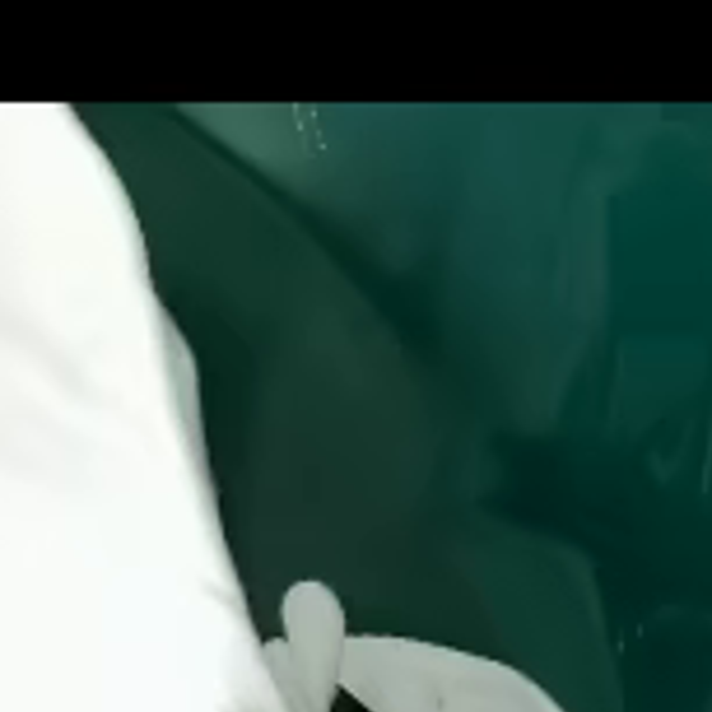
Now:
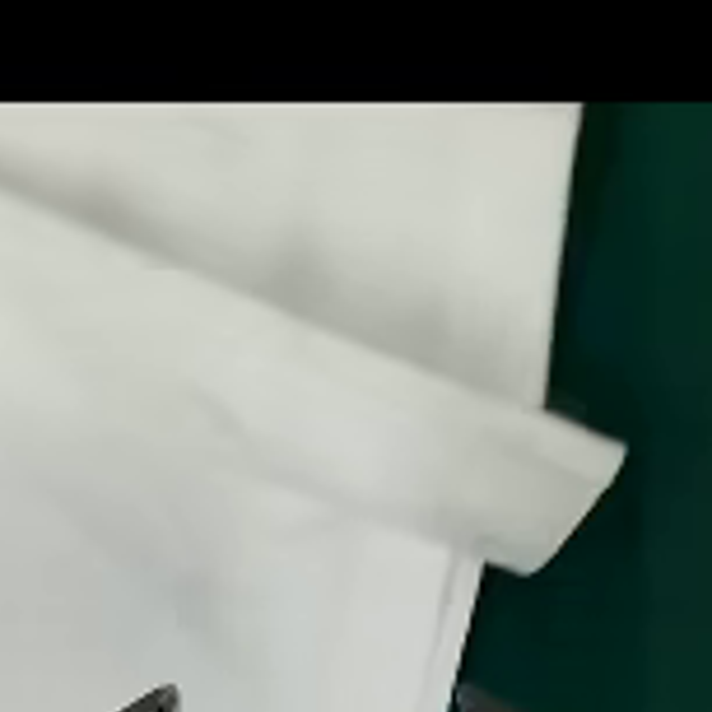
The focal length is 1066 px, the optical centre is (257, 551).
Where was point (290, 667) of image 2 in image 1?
out of view
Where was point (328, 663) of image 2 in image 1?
out of view
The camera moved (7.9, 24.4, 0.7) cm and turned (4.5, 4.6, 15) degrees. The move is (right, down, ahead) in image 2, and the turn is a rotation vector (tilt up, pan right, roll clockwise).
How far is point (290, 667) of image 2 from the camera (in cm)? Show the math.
In image 1: out of view, so can't triangulate
Estimated depth ≈ 26.4 cm
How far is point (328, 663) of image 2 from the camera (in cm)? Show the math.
In image 1: out of view, so can't triangulate
Estimated depth ≈ 26.2 cm
